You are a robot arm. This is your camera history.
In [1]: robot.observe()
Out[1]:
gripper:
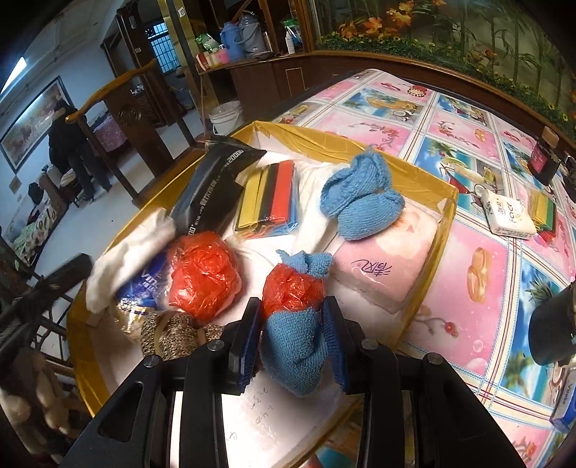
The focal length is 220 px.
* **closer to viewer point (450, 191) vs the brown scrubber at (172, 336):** the brown scrubber at (172, 336)
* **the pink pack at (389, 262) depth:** 5 in
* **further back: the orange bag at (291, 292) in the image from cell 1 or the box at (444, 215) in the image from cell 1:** the box
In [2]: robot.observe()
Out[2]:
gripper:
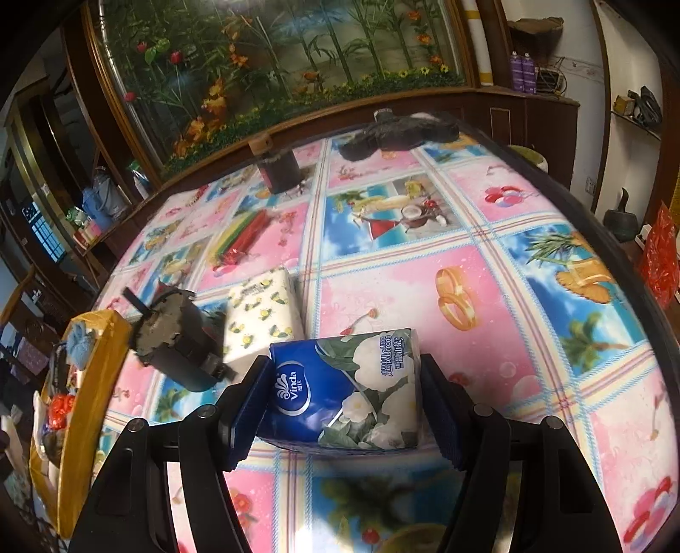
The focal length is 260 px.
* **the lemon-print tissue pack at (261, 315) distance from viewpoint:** 7 in
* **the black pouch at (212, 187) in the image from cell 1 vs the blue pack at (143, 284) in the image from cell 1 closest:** the blue pack
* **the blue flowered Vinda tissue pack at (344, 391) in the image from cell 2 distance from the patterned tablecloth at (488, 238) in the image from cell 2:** 7 in
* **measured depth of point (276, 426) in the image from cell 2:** 4 in
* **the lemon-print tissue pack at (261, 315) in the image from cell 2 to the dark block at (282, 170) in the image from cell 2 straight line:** 10 in
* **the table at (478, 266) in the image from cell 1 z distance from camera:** 5 in
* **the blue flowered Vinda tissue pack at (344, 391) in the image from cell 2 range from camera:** 4 in
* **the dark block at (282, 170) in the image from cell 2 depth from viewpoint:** 14 in
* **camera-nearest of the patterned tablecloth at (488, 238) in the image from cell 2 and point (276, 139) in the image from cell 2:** the patterned tablecloth at (488, 238) in the image from cell 2
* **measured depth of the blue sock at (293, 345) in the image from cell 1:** 4 in
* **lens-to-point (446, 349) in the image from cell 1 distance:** 4 in
